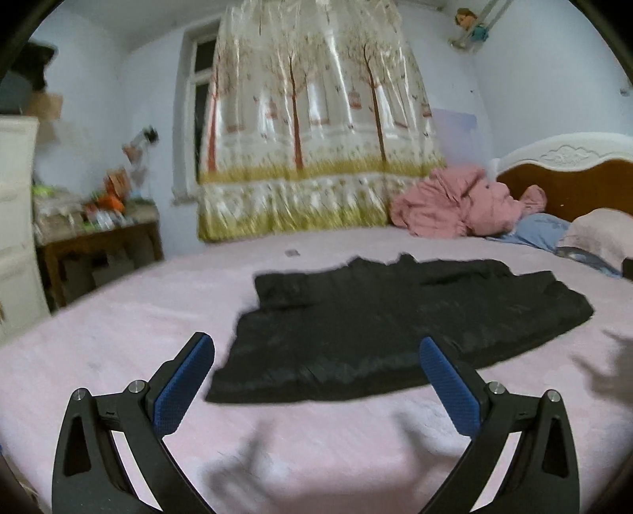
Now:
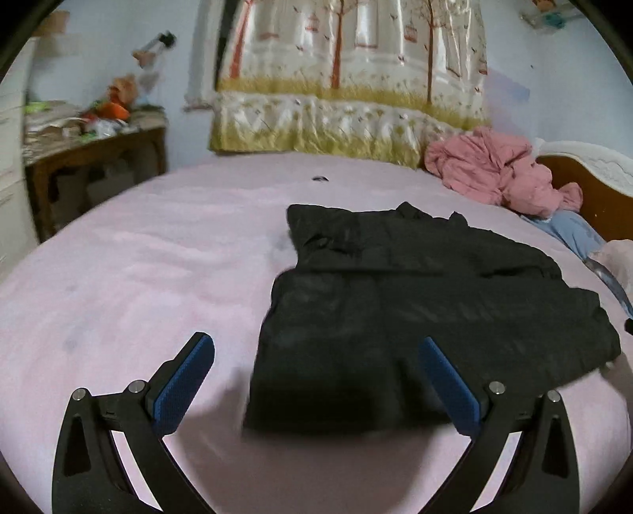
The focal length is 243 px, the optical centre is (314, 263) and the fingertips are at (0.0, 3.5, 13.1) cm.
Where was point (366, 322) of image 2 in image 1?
[288, 334]
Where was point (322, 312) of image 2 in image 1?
[261, 332]
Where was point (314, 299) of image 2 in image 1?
[258, 325]
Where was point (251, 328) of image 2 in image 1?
[222, 352]
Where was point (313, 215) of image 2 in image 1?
[271, 277]
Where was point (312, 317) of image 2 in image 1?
[254, 334]
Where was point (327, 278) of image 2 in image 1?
[269, 314]
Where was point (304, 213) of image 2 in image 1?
[265, 277]
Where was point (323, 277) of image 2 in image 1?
[266, 314]
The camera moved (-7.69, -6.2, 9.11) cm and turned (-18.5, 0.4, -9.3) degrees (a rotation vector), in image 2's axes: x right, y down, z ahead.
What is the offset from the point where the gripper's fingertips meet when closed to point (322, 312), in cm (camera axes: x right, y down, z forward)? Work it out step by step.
Same point in image 1: (261, 332)
Lens distortion: small
Corrected for the turn = (261, 332) rotated by (18.5, -0.4, 9.3) degrees = (257, 243)
Parallax in y = 243 - 312 = -69 px
Pixels from centre = 243 - 263 = -20 px
Depth = (focal length * move down - pixels from centre * move ahead) / parallax = (243 * (-6.2) - (-20) * 9.11) / (-69) = (-1506.6 - (-182.2)) / (-69) = -1324.4 / (-69) = 19.2 cm
Right of the camera = (x - centre x) * depth / focal length = (322 - 314) * 19.2 / 243 = 0.6 cm
Down from the camera = (y - centre y) * depth / focal length = (312 - 263) * 19.2 / 243 = 3.9 cm
Offset = (right, down, depth) - fingertips = (0.6, 3.9, 19.2) - (0.0, 3.5, 13.1) = (0.6, 0.4, 6.1) cm
Would the fingertips close on that exact spot? no
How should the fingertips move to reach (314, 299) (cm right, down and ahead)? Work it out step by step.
Same point in image 1: (258, 325)
Lens distortion: small
Corrected for the turn = (258, 325) rotated by (18.5, -0.4, 9.3) degrees = (255, 236)
Parallax in y = 236 - 299 = -63 px
Pixels from centre = 236 - 263 = -27 px
Depth = (focal length * move down - pixels from centre * move ahead) / parallax = (243 * (-6.2) - (-27) * 9.11) / (-63) = (-1506.6 - (-245.97)) / (-63) = -1260.63 / (-63) = 20.0 cm
Right of the camera = (x - centre x) * depth / focal length = (314 - 314) * 20.0 / 243 = 0.0 cm
Down from the camera = (y - centre y) * depth / focal length = (299 - 263) * 20.0 / 243 = 3.0 cm
Offset = (right, down, depth) - fingertips = (0.0, 3.0, 20.0) - (0.0, 3.5, 13.1) = (0.0, -0.5, 6.9) cm
Would the fingertips close on that exact spot? no
